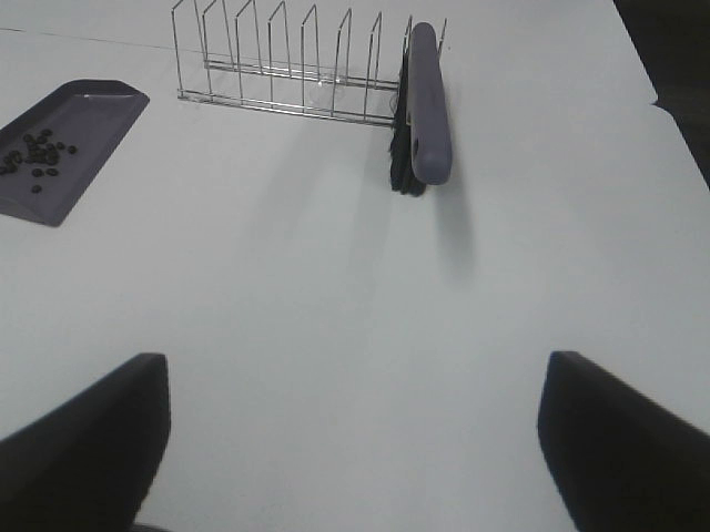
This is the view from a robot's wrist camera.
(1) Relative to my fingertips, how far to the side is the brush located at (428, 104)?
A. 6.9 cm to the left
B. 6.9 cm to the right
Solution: B
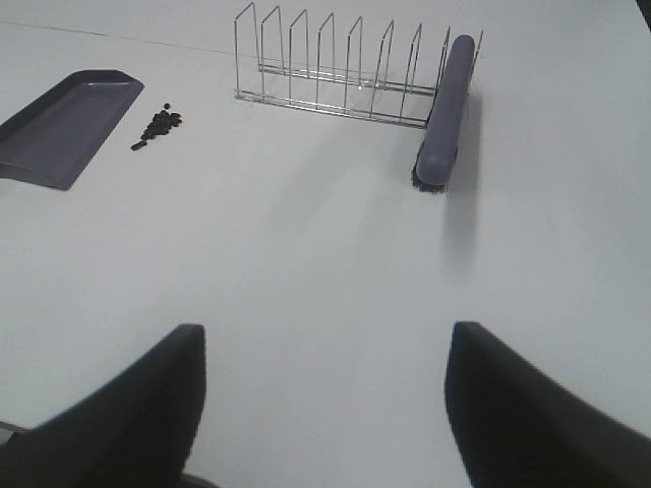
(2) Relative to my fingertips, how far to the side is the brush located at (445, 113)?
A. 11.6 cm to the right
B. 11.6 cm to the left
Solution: A
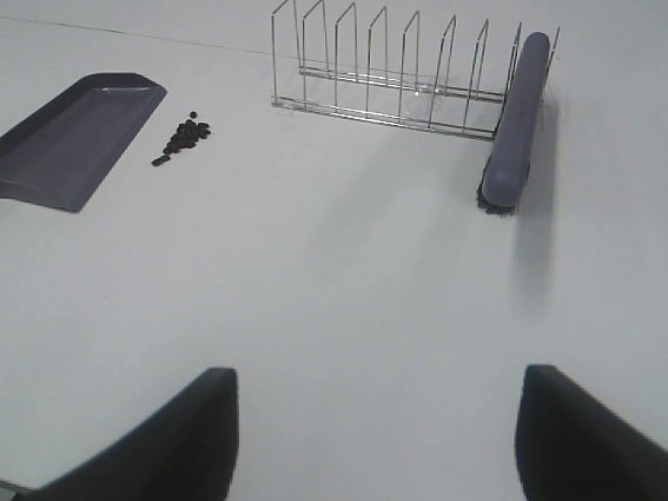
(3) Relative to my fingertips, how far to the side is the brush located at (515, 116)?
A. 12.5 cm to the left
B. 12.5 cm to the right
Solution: B
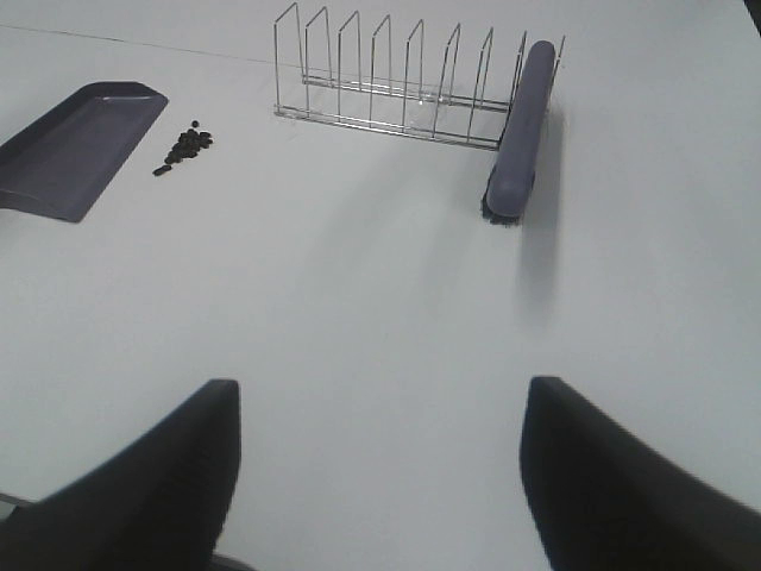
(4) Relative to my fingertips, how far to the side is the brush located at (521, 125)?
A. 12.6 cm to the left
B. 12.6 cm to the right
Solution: B
